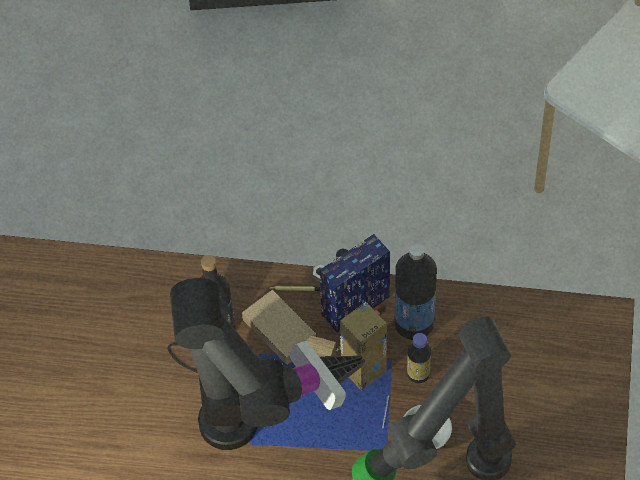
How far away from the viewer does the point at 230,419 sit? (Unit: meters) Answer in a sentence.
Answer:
Along the camera's viewing axis, the point at 230,419 is 4.04 metres out.
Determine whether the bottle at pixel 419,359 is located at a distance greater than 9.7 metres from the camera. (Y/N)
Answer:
N
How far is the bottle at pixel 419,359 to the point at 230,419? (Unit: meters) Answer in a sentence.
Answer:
A string stretched from the bottle at pixel 419,359 to the point at 230,419 would measure 0.42 metres.
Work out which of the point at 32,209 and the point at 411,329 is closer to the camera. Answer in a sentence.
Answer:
Of the point at 411,329 and the point at 32,209, the one nearer the lens is the point at 411,329.
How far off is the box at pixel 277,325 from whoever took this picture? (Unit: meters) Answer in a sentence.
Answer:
The z-distance from the camera to the box at pixel 277,325 is 4.26 metres.
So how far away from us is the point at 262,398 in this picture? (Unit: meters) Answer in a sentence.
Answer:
The distance between the lens and the point at 262,398 is 3.80 metres.
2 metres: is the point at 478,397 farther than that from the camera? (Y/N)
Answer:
Y
